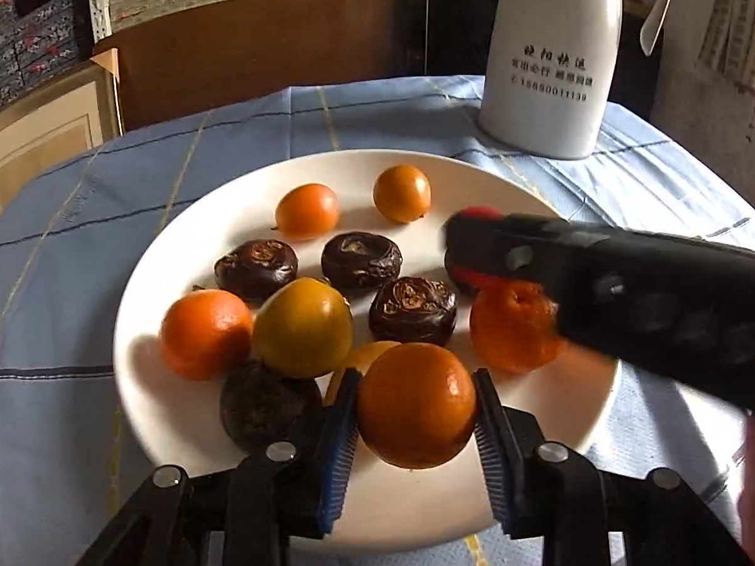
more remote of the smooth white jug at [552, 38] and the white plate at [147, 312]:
smooth white jug
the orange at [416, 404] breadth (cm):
3
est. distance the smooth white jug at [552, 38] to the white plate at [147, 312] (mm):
382
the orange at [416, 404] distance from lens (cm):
9
